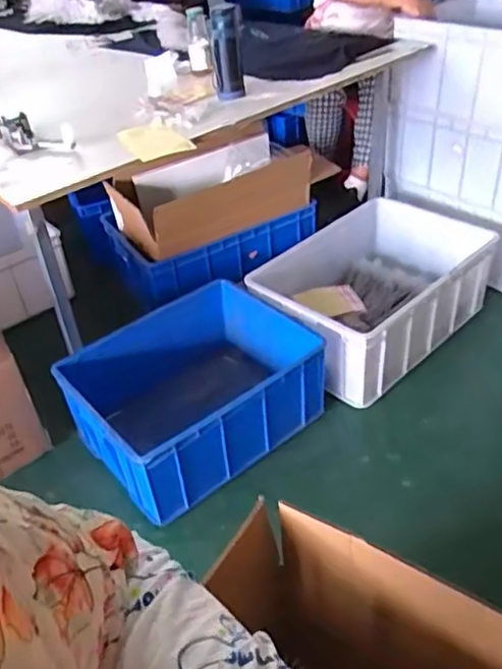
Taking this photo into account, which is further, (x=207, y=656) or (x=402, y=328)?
(x=402, y=328)

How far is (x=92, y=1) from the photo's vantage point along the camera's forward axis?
2268 mm

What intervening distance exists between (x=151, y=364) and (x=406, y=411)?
0.681 metres

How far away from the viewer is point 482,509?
1.377 metres

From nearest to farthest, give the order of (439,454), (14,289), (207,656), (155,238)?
1. (207,656)
2. (439,454)
3. (155,238)
4. (14,289)

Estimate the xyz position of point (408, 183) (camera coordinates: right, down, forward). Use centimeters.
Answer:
(48.3, -46.5, 193.9)

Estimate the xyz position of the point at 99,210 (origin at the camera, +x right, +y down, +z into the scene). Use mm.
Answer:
(-536, -435, 2156)

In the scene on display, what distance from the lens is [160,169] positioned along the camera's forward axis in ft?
6.079

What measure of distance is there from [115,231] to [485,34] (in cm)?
114.6

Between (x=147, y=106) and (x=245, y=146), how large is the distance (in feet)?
1.490

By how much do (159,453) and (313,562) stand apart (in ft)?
1.640

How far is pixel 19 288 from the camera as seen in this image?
1882 mm

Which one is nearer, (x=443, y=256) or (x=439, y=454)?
(x=439, y=454)

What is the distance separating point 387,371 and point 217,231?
25.22 inches

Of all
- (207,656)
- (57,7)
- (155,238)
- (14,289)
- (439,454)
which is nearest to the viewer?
(207,656)

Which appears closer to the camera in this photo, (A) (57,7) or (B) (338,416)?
(B) (338,416)

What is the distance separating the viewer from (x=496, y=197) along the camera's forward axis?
1764 mm

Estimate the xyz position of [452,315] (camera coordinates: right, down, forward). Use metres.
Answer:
(0.545, -0.051, 1.715)

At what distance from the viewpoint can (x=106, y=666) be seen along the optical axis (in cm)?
29.1

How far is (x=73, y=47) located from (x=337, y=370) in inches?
59.36

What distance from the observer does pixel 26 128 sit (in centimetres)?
139.4

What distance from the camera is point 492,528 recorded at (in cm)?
134.7

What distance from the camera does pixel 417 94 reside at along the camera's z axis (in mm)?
1778
